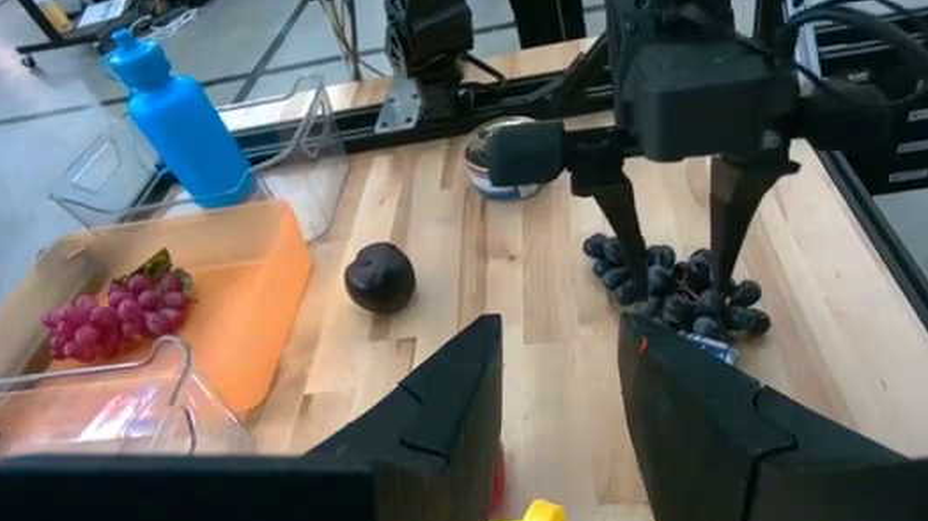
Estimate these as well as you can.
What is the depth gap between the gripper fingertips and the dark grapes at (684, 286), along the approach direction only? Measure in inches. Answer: About 11.1 in along the axis.
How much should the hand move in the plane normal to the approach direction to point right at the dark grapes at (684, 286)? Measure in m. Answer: The alignment correction needed for the dark grapes at (684, 286) in the gripper's frame is 0.114 m right and 0.122 m down.
